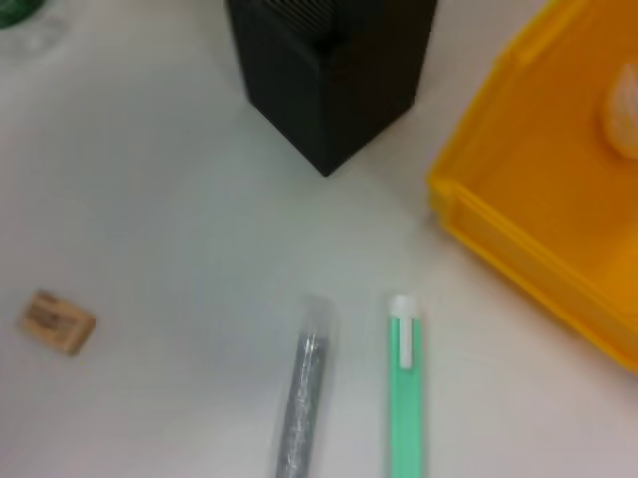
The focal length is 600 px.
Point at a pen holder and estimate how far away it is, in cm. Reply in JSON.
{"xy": [329, 70], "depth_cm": 26.2}
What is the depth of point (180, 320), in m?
0.317
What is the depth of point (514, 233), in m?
0.266
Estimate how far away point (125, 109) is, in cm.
36.7
